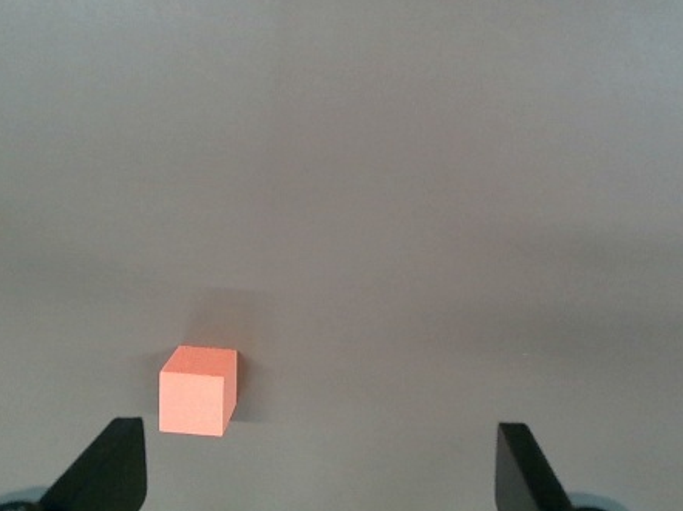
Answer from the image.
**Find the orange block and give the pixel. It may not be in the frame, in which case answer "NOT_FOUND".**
(197, 391)

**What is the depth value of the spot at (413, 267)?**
59.1 cm.

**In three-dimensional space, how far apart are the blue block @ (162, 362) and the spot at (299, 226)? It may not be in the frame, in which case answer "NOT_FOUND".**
NOT_FOUND

